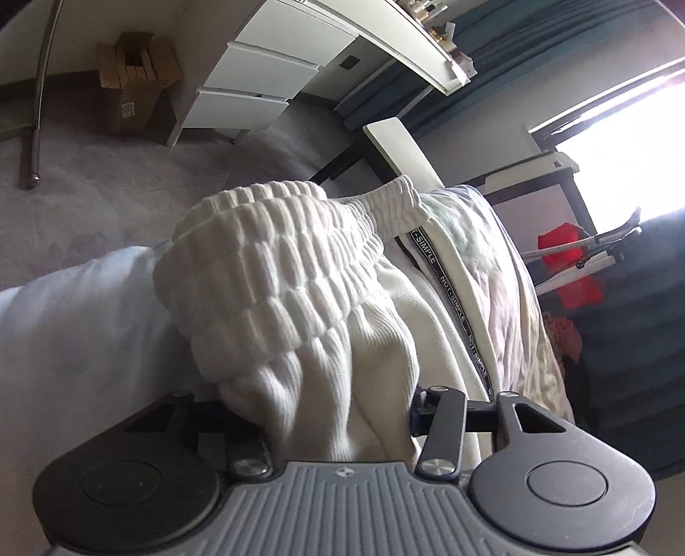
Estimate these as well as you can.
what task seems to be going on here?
the gripper seems to be handling a piece of clothing on a bed, maybe to fold or tidy it.
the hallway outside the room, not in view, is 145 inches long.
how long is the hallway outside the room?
145 inches
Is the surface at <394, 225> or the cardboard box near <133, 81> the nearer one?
The surface at <394, 225>
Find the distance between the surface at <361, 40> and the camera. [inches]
~49.0 inches
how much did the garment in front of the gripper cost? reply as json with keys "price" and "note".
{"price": null, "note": "can't tell the price from a photo"}
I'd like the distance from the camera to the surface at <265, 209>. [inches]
~3.5 inches
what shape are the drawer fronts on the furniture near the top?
rectangular
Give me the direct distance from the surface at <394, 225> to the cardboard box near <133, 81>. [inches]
~36.5 inches
